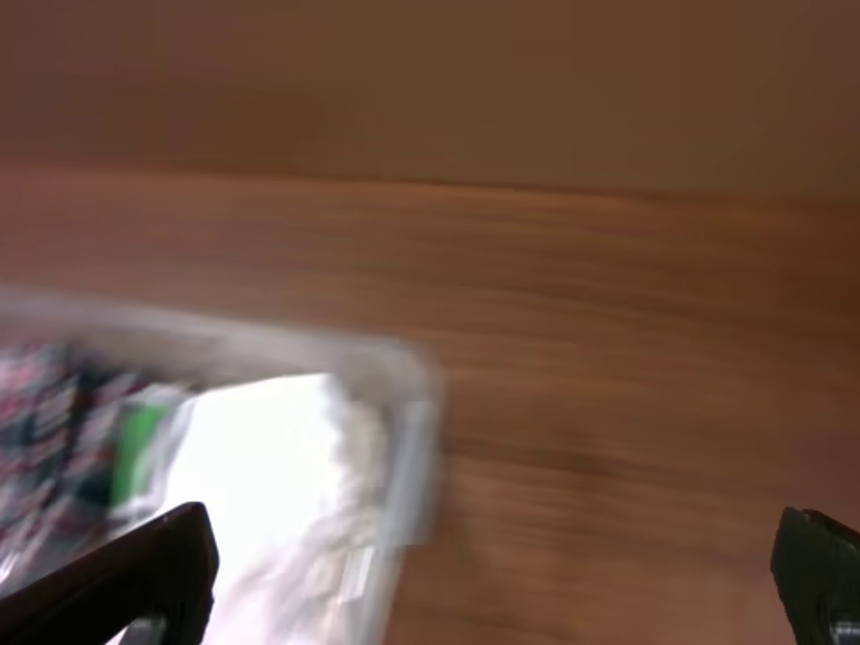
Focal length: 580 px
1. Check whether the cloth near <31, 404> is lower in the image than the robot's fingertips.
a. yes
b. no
b.
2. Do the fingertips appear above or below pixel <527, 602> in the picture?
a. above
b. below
a.
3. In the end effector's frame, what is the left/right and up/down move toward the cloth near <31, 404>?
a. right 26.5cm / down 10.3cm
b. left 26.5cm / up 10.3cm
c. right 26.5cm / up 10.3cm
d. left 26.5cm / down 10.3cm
d.
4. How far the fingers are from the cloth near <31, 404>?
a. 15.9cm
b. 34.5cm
b.
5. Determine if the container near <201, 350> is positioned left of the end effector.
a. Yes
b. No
a.
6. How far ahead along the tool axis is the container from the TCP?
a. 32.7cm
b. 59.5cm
a.
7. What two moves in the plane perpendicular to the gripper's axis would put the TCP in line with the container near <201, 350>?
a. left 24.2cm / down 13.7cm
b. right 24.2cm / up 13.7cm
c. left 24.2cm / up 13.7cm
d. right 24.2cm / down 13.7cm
a.
